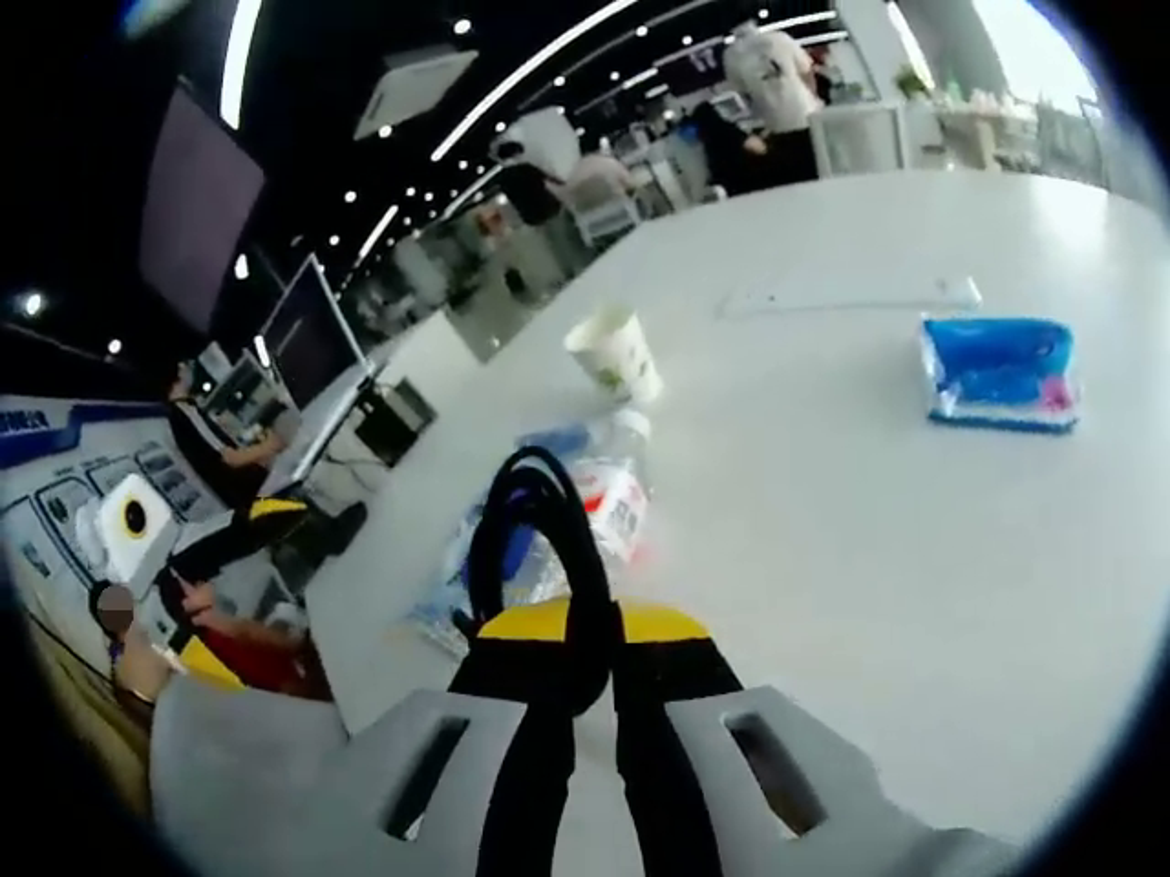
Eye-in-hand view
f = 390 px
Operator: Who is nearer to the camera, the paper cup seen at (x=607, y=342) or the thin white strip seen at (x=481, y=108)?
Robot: the paper cup
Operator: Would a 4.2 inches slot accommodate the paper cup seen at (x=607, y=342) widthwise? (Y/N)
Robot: Y
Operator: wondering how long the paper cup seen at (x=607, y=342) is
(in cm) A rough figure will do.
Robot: about 10 centimeters
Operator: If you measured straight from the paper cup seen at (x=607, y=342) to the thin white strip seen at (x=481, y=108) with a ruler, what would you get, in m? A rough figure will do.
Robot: about 5.29 meters
